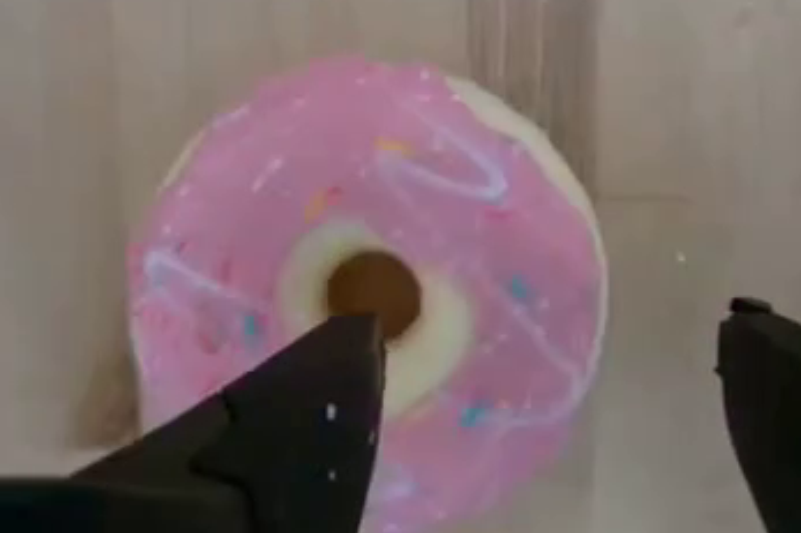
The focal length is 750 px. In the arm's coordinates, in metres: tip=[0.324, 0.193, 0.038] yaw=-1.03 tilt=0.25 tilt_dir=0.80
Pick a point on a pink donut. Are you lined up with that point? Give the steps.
Pink donut: at (372, 289)
Going straight down, the gripper lands at: (544, 283)
Offset right in the picture ~ -0.032 m
Offset up in the picture ~ -0.002 m
Picture right, in the arm's axes = (cos(yaw), sin(yaw)) = (cos(-1.03), sin(-1.03)) = (0.515, -0.857)
Picture up, in the arm's axes = (-sin(yaw), cos(yaw)) = (0.857, 0.515)
Move = offset right * picture right + offset up * picture up = -0.032 * (0.515, -0.857) + (-0.002) * (0.857, 0.515) = (-0.018, 0.026) m
Goal = tip + move = (0.324, 0.193) + (-0.018, 0.026) = (0.306, 0.219) m
Distance to move = sqrt((-0.018)**2 + 0.026**2) = 0.032 m
Lined up (within 0.02 m)? 0.032 >= 0.02, so no
